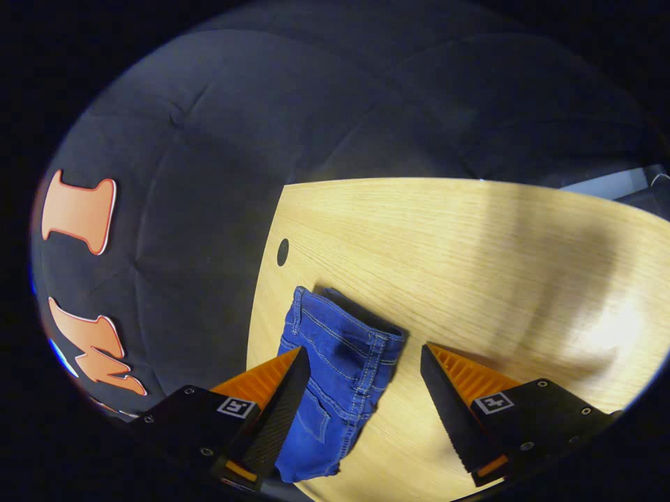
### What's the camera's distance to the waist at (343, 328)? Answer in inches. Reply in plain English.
Looking through the camera, the waist at (343, 328) is about 7.0 inches away.

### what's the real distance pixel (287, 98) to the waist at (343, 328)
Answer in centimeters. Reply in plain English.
The vector from pixel (287, 98) to the waist at (343, 328) has a length of 41.6 centimeters.

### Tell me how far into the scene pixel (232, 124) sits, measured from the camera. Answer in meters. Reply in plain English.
Measured from the camera, pixel (232, 124) is 0.351 meters away.

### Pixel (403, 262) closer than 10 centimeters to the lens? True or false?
false

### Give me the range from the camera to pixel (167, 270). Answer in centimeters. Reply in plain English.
Pixel (167, 270) sits 41.5 centimeters from the camera.

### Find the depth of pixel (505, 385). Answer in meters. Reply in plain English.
Measured from the camera, pixel (505, 385) is 0.063 meters away.

